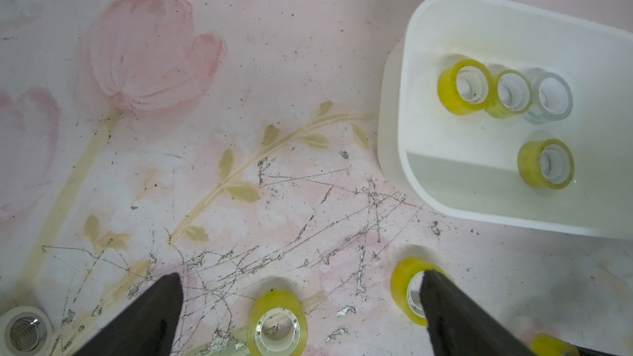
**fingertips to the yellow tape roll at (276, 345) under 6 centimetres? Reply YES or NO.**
NO

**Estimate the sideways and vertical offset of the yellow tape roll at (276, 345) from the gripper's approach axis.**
left 2.0 centimetres, then down 13.6 centimetres

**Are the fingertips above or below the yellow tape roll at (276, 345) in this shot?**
above

